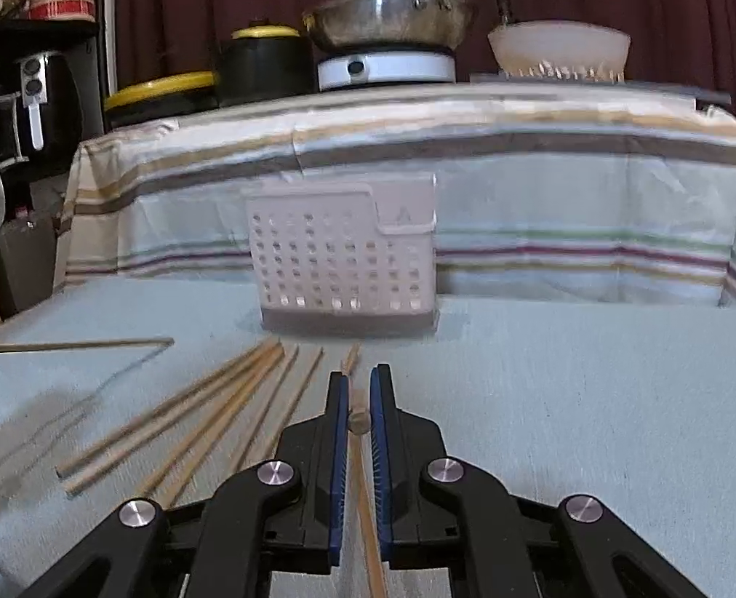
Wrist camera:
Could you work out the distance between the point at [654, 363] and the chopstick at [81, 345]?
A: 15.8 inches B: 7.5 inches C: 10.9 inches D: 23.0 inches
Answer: D
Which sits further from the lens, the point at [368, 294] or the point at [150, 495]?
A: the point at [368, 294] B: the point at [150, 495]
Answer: A
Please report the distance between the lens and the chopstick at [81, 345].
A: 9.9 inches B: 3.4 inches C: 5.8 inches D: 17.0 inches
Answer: D
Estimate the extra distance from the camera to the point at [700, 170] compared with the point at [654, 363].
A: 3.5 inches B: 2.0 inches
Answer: A
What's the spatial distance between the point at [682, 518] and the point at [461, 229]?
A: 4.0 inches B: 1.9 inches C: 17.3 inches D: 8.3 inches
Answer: C
